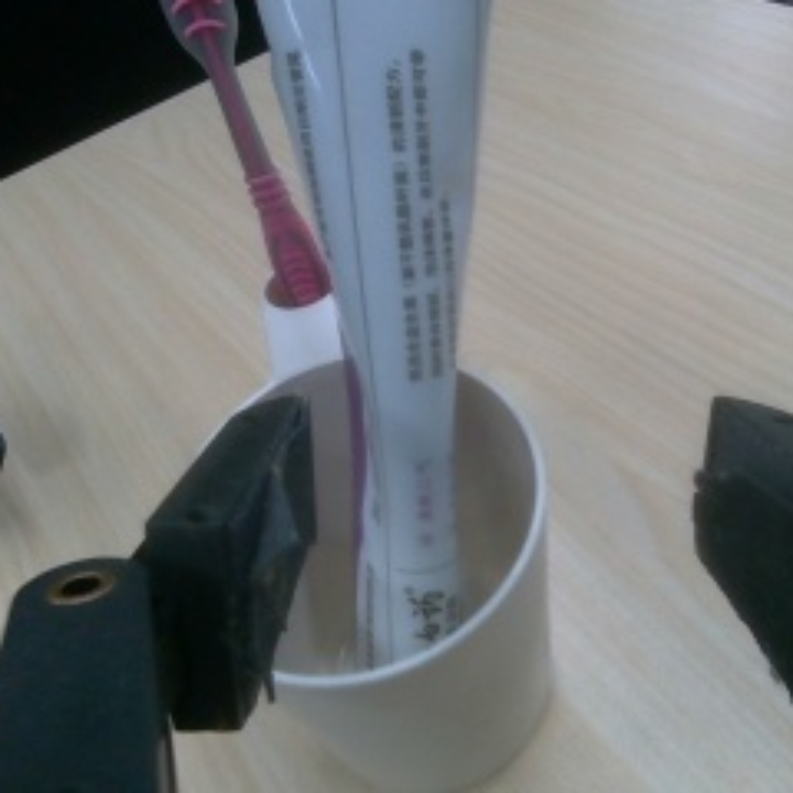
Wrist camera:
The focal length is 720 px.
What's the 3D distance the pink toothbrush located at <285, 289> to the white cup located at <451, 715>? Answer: 108 mm.
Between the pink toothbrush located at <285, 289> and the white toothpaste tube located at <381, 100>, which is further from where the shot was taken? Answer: The pink toothbrush.
